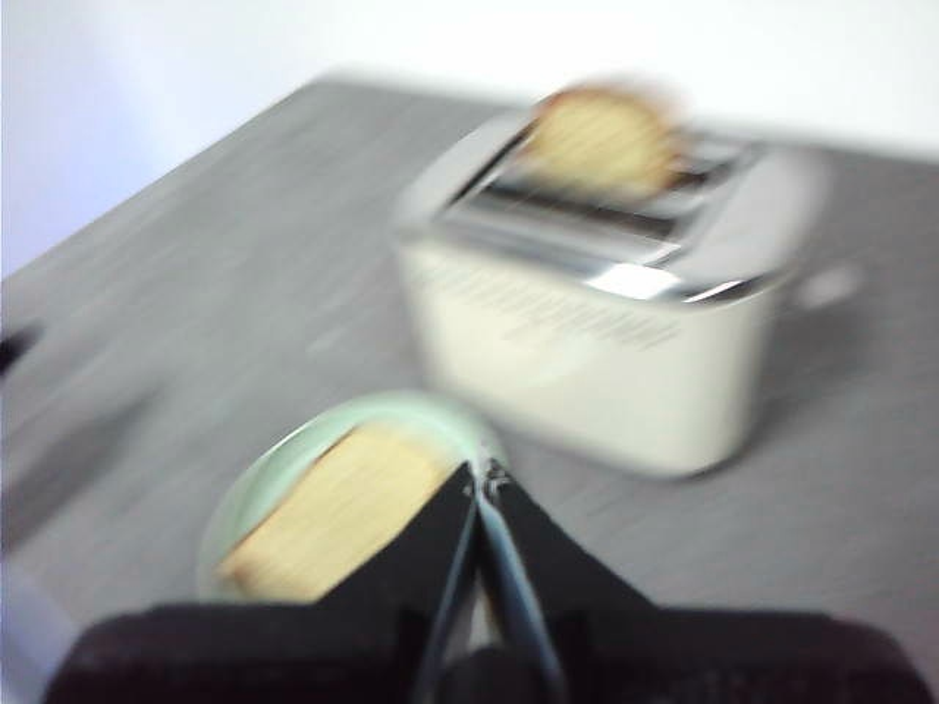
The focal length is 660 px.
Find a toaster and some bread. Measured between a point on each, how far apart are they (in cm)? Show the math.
Toaster: at (605, 323), depth ≈ 38.7 cm
Bread: at (602, 138), depth ≈ 42.2 cm
Offset across the image ≈ 11.9 cm
Depth offset = 42.2 − 38.7 = 3.5 cm
Total distance = √(offset across the image² + depth offset²) = √(11.9² + 3.5²) = 12.4 cm
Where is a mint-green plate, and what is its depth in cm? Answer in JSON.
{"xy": [455, 426], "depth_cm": 51.3}
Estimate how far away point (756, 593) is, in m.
0.41
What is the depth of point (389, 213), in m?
0.77
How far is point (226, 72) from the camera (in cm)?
113.0
